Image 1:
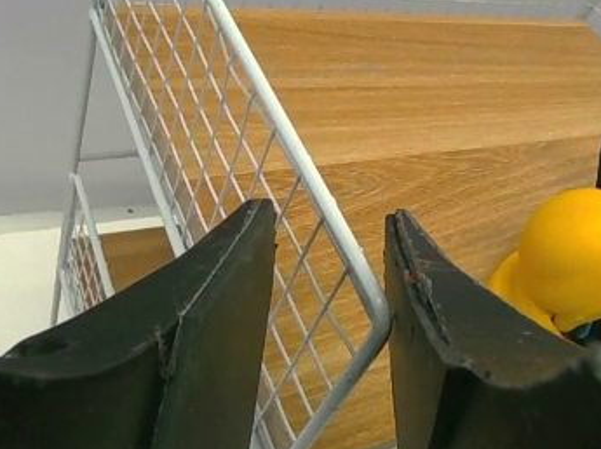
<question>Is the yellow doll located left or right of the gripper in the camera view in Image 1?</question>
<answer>right</answer>
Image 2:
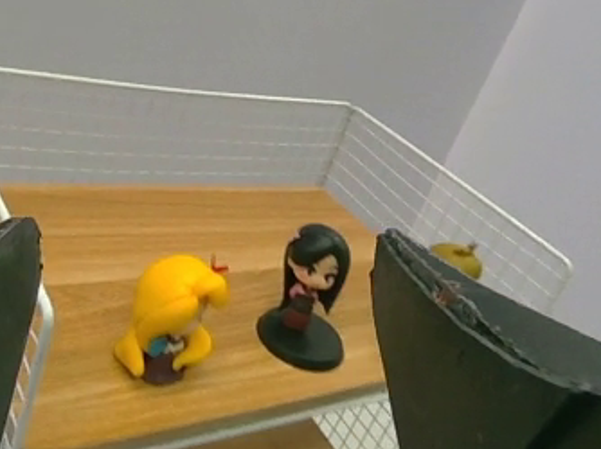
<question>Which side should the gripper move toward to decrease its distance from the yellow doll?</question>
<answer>left</answer>
